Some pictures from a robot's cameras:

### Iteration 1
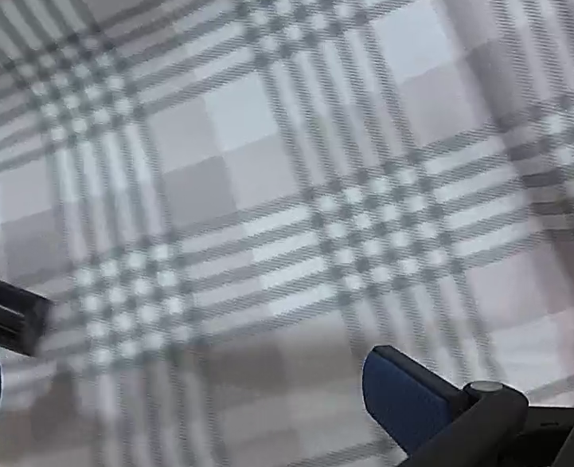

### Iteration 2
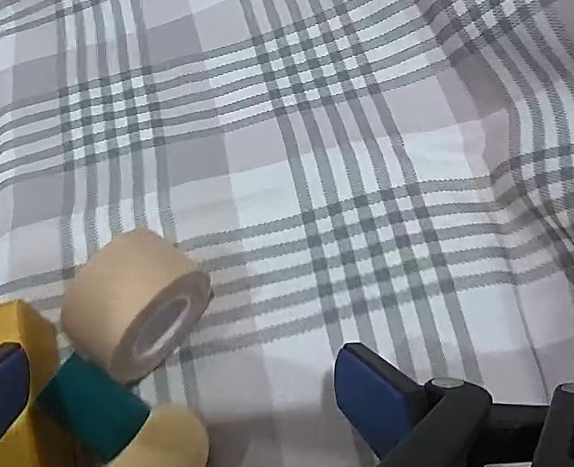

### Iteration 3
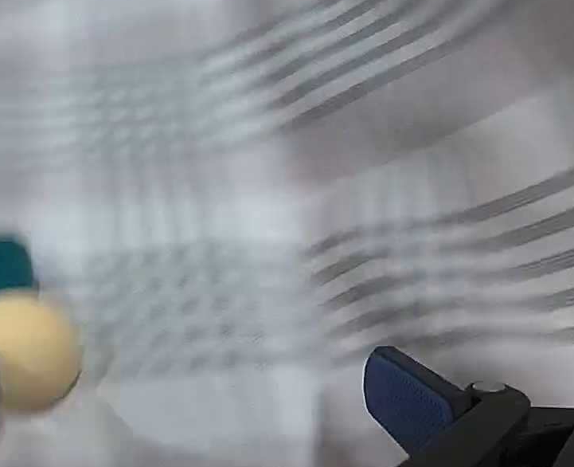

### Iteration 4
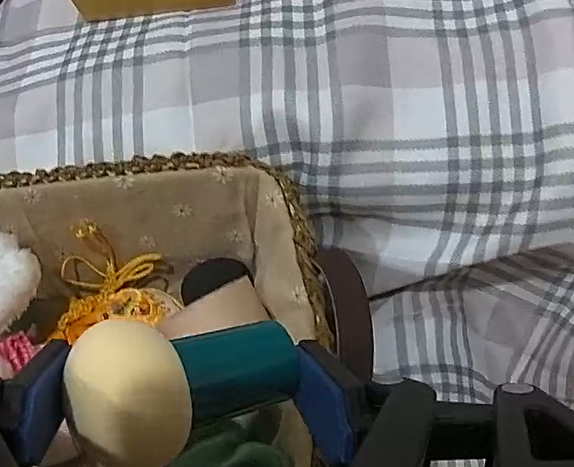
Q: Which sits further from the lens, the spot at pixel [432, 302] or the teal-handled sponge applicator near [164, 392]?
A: The spot at pixel [432, 302] is more distant.
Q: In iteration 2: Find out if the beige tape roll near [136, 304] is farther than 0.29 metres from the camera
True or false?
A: false
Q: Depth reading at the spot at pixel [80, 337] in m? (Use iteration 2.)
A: Its depth is about 0.176 metres.
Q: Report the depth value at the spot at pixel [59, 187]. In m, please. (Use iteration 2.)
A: The camera is 0.242 metres from the spot at pixel [59, 187].
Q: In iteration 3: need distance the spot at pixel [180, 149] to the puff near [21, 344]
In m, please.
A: Estimated: 0.138 metres.
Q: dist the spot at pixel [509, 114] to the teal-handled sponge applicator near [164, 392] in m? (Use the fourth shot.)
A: Estimated: 0.206 metres.
